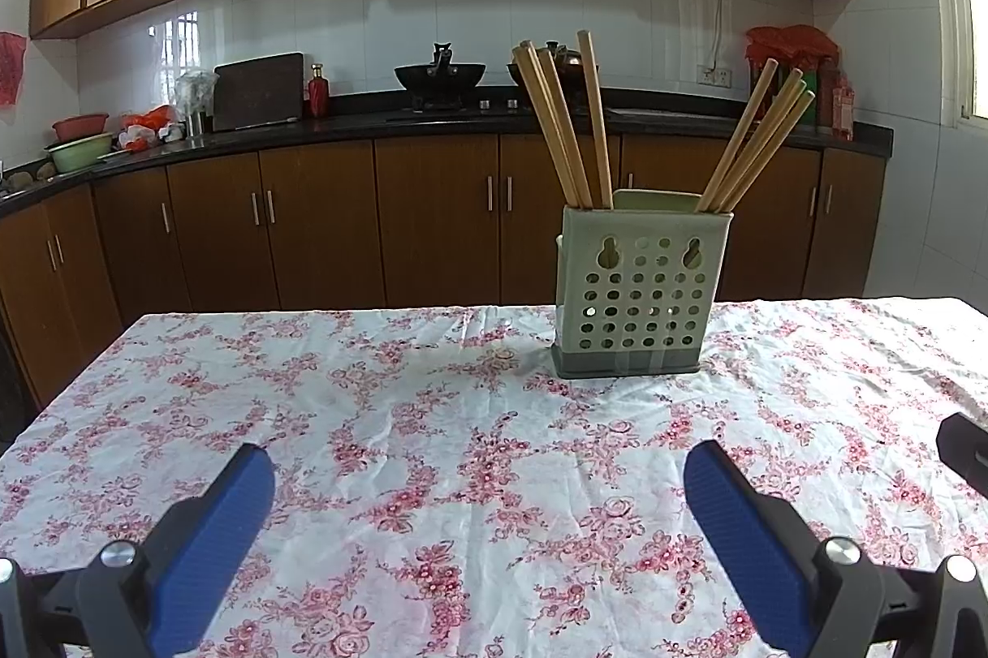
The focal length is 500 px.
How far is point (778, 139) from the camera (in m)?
0.29
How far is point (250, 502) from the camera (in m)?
0.10
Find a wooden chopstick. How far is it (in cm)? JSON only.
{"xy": [743, 124], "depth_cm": 28.9}
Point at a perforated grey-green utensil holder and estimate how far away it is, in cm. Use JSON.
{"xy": [639, 267], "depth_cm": 35.5}
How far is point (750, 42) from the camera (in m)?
1.67
